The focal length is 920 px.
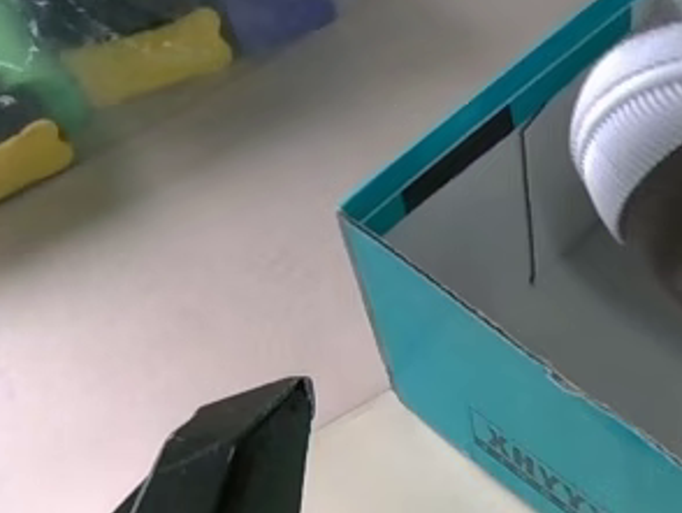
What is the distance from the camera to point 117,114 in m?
0.420

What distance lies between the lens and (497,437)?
0.244 meters

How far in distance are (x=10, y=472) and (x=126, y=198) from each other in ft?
0.418

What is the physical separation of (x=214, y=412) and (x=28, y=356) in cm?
27.8

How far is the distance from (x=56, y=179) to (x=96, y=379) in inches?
4.51

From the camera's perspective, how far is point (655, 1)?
0.903ft

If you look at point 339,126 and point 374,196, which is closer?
point 374,196

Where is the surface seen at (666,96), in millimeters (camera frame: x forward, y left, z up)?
(202, -73, 36)

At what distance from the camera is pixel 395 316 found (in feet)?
0.806

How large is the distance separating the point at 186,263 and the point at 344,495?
4.94 inches

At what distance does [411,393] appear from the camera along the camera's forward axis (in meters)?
0.278

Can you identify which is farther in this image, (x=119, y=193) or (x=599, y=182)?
(x=119, y=193)

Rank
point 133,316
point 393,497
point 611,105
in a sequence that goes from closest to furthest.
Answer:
point 611,105 → point 393,497 → point 133,316

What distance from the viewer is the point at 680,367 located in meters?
0.277

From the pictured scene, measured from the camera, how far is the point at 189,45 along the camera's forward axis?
1.369 ft

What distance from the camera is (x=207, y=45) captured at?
0.421m

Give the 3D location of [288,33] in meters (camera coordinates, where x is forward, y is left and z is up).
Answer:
(0.433, 0.022, 0.099)

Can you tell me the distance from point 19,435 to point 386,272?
164 mm

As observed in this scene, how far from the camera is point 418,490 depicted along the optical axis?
27.3cm

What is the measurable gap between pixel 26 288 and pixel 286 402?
305 mm

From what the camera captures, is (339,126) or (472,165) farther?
(339,126)

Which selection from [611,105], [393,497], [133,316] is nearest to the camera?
[611,105]

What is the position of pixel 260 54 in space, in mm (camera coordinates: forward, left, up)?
(434, 34, 90)
